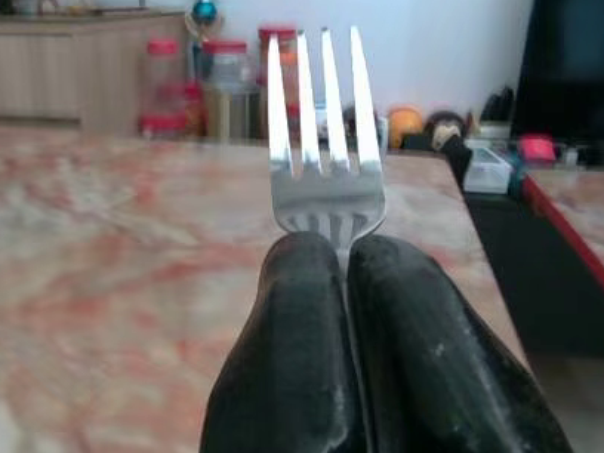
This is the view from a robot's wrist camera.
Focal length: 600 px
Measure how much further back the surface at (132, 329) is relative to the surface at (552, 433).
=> Approximately 13.5 inches.
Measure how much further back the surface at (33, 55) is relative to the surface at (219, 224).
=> Approximately 16.8 inches.
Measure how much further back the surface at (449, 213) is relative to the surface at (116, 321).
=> Approximately 9.0 inches.
